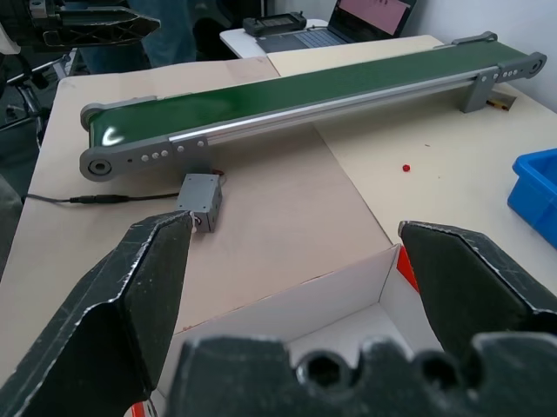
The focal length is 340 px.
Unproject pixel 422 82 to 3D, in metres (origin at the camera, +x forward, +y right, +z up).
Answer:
(0.487, 0.210, 0.180)

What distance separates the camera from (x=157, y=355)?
7.2cm

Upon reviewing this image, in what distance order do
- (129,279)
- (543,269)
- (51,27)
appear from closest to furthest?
(129,279)
(51,27)
(543,269)

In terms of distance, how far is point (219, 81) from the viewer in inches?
24.61

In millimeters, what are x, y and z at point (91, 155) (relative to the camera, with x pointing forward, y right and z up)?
(350, -187, 54)

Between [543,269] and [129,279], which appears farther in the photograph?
[543,269]

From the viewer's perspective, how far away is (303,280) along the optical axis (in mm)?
335

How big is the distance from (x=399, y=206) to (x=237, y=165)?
0.208 m

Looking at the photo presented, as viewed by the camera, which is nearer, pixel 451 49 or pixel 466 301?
pixel 466 301

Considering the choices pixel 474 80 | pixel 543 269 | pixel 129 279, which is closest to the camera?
pixel 129 279

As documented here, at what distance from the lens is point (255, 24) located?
106.7 cm

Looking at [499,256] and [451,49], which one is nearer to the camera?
[499,256]

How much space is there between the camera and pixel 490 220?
392 mm

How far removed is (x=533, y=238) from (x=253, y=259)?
0.304 m

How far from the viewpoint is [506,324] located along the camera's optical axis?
0.063 m

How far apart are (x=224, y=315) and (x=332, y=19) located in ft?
3.604

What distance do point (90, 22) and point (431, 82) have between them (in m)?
0.427

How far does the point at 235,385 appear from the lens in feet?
0.145

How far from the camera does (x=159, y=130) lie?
0.390 meters

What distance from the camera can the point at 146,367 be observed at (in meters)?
0.066

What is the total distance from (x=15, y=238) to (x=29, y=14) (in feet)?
0.731

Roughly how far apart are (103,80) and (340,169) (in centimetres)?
47.2

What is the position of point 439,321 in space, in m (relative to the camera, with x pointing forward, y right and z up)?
(0.085, 0.041, -0.028)
